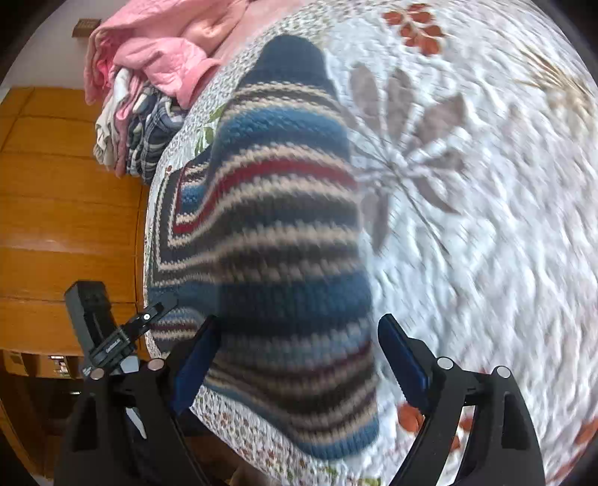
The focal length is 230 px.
(1) Is the spot at (270, 162) more in the foreground than the spot at (186, 303)?
A. No B. Yes
Solution: B
(2) Check whether the spot at (308, 327) lies at a greater depth than the spot at (140, 214).
A. Yes B. No
Solution: B
(3) Range to the spot at (135, 308)?
A. 1068.4 centimetres B. 133.0 centimetres C. 266.4 centimetres D. 533.5 centimetres
Solution: B
(4) what depth is the spot at (251, 143) at
A. 19.3 centimetres B. 2.6 centimetres C. 5.1 centimetres D. 9.9 centimetres
Solution: D
(5) distance camera the spot at (257, 244)
A. 15.5 centimetres B. 9.5 centimetres C. 5.8 centimetres D. 3.5 centimetres
Solution: B
